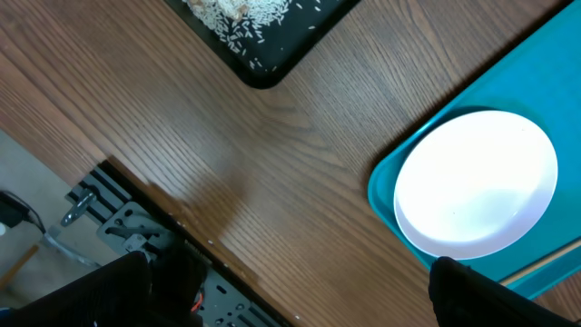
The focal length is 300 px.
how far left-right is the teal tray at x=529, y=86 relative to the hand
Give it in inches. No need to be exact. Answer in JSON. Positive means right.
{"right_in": 10}
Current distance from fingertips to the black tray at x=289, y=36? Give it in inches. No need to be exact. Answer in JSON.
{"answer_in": 10}
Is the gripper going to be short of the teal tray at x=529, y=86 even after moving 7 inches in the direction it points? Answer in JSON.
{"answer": true}
